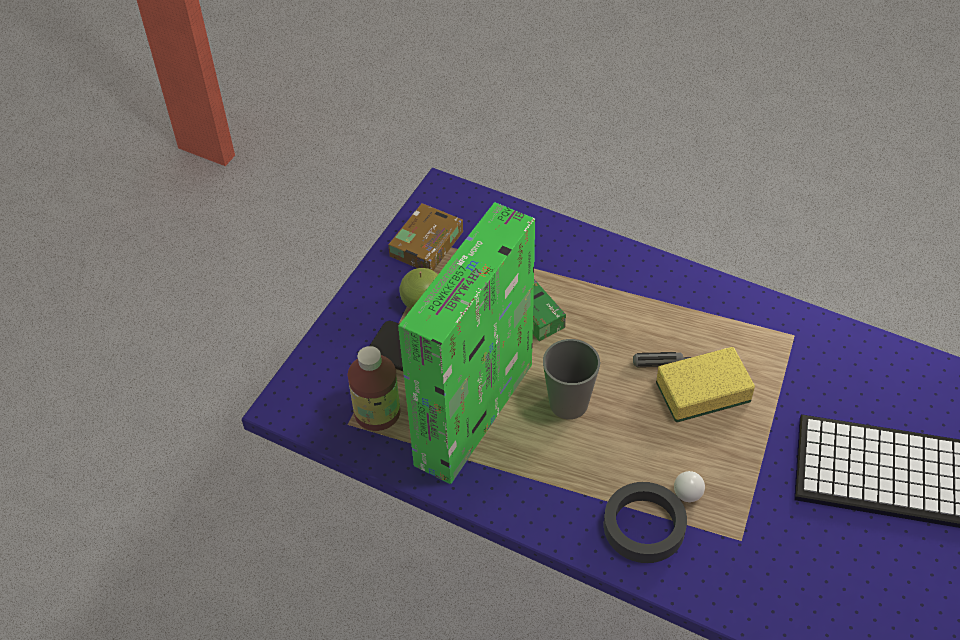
Question: Can you estimate how wide the sponge at (x=704, y=384) actually is (m)?
Answer: 0.08 metres

Question: What's the physical length of the sponge at (x=704, y=384) (m)?
Answer: 0.12 metres

Question: Work out how far the box at (x=426, y=237) is from the camera's viewpoint. Measure in m.
Answer: 1.91 metres

